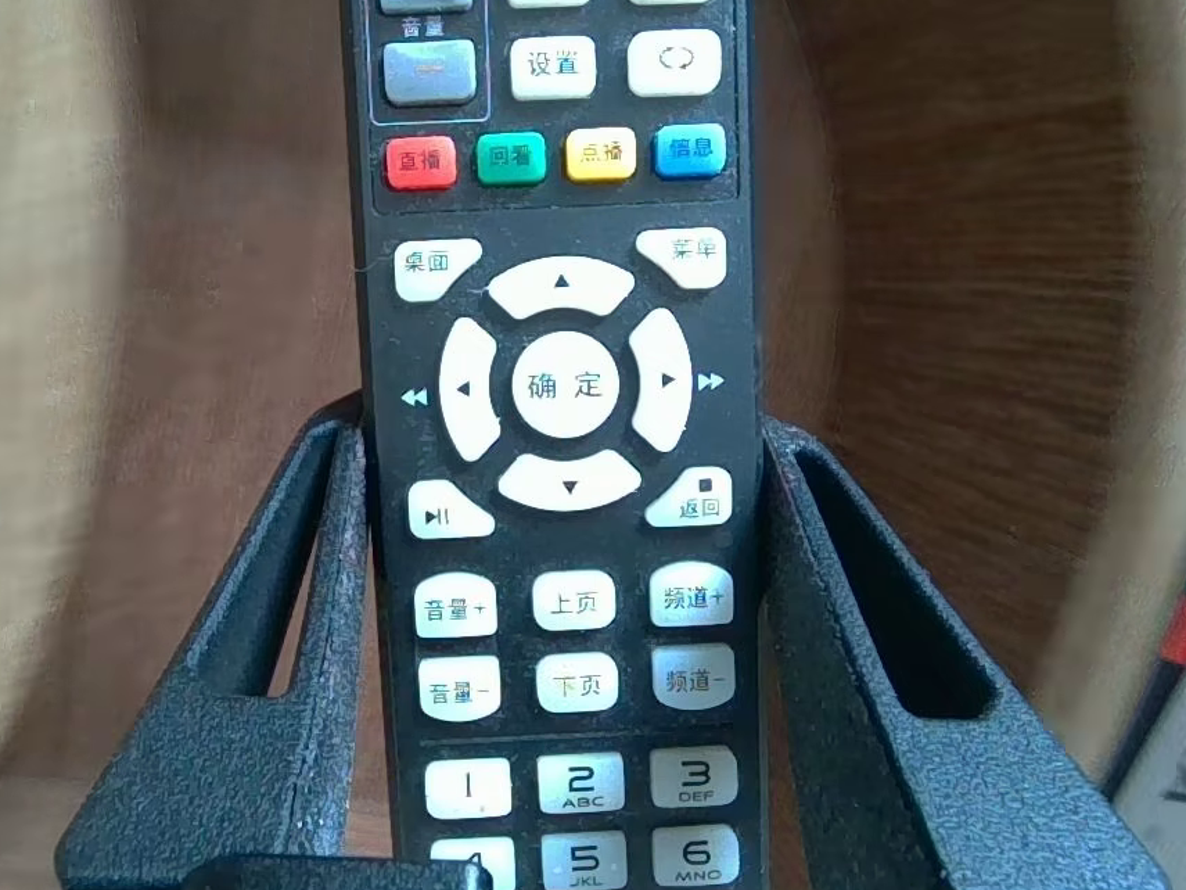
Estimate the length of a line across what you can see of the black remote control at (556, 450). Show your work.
True size ≈ 4.5 cm
Edges: (369, 455), (759, 445)
Apparent size = √((759 - 369)² + (455 - 445)²) = 390 px
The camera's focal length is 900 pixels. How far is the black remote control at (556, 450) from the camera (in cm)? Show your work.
Distance = focal length · true size / apparent size = 900 · 4.5 / 390 = 10.4 cm
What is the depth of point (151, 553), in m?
0.25
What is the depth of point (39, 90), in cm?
14.4
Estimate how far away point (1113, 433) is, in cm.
17.3
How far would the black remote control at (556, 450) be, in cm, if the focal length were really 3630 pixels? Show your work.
Distance = focal length · true size / apparent size = 3630 · 4.5 / 390 = 41.9 cm
